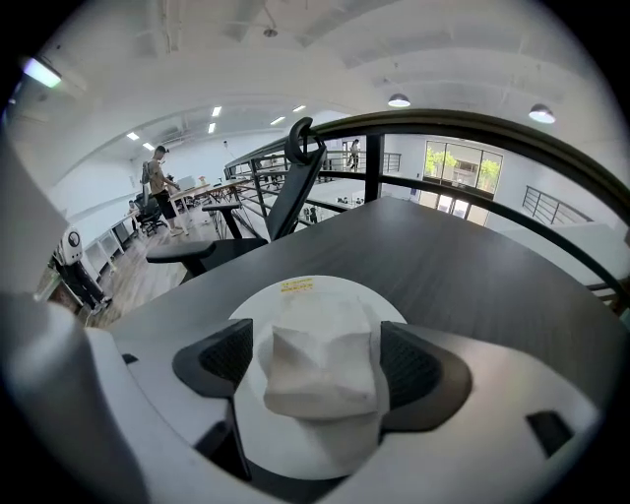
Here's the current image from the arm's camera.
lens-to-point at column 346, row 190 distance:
482 centimetres.
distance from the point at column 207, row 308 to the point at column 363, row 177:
65 centimetres.
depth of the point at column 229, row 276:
18 centimetres.
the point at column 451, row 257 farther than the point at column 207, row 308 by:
4 centimetres.
